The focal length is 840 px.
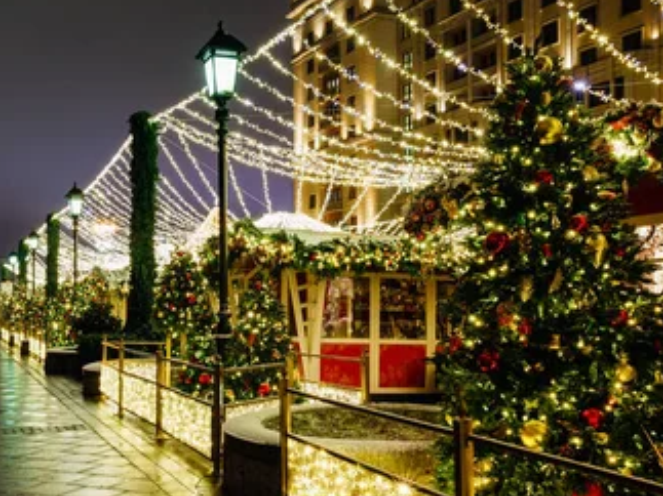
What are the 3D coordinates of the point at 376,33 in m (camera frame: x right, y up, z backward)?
(2.97, 14.57, -58.25)

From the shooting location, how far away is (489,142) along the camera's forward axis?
214 inches

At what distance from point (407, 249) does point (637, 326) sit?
8.61 m

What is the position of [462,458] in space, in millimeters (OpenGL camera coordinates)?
(581, -942, -3825)

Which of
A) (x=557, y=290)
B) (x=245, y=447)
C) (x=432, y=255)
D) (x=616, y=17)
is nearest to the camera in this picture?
(x=557, y=290)

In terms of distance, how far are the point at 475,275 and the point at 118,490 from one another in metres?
3.44

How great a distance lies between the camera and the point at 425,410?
1254cm

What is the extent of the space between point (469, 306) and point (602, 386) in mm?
935

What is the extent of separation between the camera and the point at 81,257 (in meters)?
33.4

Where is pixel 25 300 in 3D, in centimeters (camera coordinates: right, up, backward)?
(-1086, -186, -2887)

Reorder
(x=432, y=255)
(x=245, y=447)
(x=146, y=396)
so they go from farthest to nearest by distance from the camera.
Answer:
(x=432, y=255) > (x=146, y=396) > (x=245, y=447)

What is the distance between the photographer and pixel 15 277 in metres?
44.5

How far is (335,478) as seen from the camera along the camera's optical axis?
17.3 feet

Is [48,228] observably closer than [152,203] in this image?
No

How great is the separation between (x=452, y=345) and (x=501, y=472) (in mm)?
846

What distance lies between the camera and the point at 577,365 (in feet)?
16.6

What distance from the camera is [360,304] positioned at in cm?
1534

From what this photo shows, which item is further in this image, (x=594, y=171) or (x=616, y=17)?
(x=616, y=17)

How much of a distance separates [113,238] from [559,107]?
2865 cm

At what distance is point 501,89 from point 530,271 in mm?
1248

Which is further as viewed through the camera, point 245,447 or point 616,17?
point 616,17

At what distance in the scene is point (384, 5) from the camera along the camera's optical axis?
193 ft

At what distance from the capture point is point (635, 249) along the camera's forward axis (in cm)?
535
